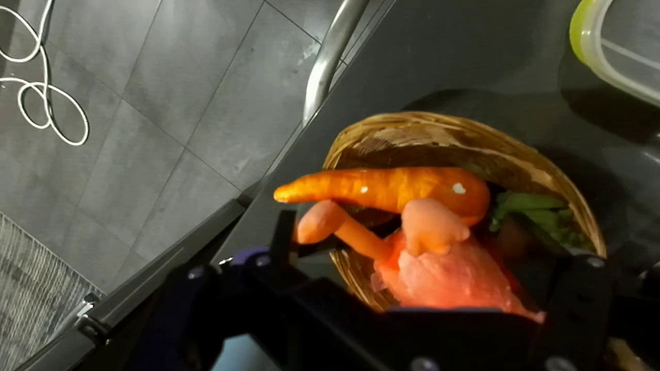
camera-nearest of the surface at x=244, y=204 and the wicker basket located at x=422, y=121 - the wicker basket located at x=422, y=121
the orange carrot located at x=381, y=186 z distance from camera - 24 cm
